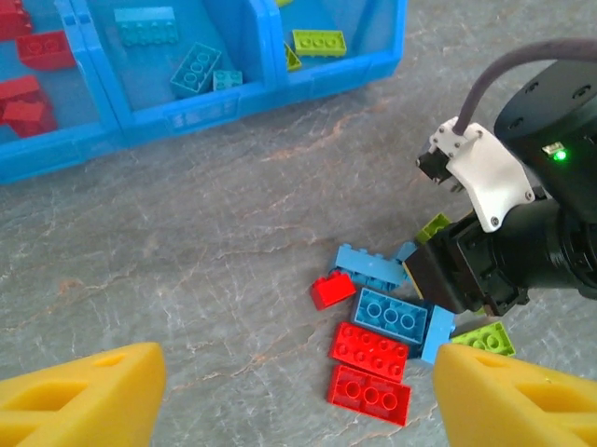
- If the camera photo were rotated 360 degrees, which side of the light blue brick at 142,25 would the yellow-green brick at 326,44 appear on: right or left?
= right
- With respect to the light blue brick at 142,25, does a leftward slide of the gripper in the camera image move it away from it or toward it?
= toward it
